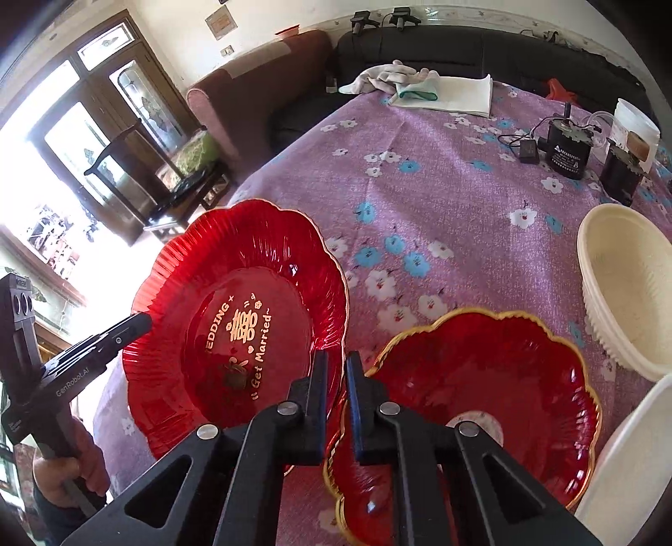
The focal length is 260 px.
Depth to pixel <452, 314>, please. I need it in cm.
13.5 cm

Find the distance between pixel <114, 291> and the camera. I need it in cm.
182.4 cm

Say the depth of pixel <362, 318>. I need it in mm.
184 mm

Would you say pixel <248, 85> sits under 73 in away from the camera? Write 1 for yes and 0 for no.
1

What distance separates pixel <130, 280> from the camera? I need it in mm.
1792 mm

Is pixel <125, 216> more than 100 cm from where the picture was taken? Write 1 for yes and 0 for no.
1

